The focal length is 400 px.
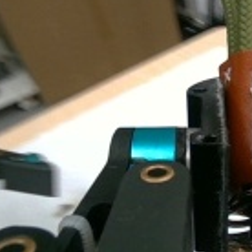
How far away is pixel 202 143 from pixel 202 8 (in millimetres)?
1850

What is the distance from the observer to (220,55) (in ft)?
1.740

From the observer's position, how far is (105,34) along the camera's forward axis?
180.7cm

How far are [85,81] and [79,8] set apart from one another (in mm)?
325

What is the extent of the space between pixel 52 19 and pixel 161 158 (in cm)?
171.6

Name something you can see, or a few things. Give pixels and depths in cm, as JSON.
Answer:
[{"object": "keychain strap", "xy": [245, 54], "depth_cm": 9.6}]

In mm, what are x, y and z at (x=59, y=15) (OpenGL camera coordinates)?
(-257, 448, -1721)

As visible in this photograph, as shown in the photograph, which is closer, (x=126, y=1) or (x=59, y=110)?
(x=59, y=110)

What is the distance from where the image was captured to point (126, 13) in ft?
5.870

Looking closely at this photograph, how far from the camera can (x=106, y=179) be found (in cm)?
8.6

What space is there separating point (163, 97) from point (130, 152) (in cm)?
39.9

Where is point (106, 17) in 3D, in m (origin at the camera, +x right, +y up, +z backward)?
(-0.073, 0.466, -1.774)

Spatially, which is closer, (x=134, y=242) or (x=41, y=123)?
(x=134, y=242)

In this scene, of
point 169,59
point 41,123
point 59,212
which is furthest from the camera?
point 169,59

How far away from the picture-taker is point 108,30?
5.917 feet

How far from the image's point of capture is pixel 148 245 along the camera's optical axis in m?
0.057

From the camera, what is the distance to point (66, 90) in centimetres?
188.0

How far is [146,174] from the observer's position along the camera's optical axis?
0.075 m
